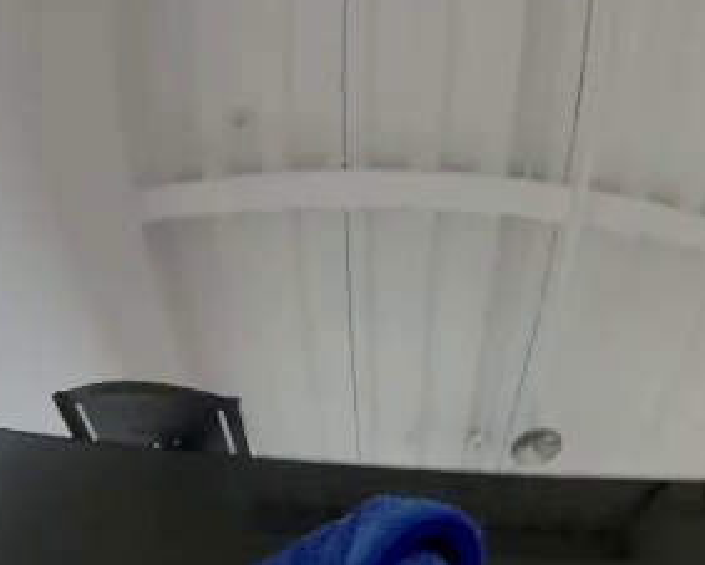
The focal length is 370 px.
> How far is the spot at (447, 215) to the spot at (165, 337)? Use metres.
1.14m.
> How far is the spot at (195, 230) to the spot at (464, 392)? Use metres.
1.21m.
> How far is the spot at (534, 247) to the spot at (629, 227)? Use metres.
0.32m.
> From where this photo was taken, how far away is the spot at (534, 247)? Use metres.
1.22m.
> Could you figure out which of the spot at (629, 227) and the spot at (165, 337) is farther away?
The spot at (165, 337).
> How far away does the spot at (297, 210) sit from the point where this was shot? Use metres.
1.33m.
